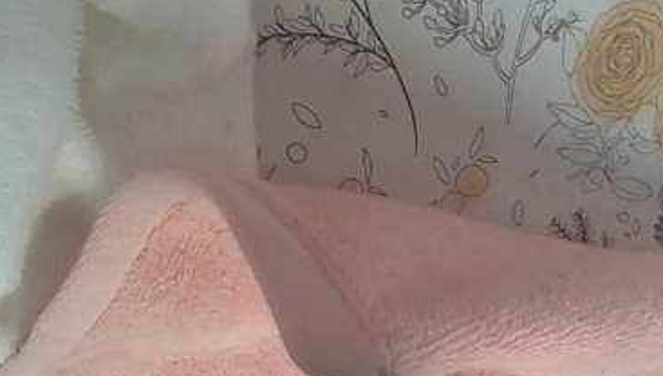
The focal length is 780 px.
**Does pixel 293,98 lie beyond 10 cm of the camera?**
Yes.

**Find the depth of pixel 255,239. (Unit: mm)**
168

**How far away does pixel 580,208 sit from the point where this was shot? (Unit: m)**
0.280

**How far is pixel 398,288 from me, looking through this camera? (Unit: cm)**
16.1

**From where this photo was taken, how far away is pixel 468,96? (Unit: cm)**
24.7

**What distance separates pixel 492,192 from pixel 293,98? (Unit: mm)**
79

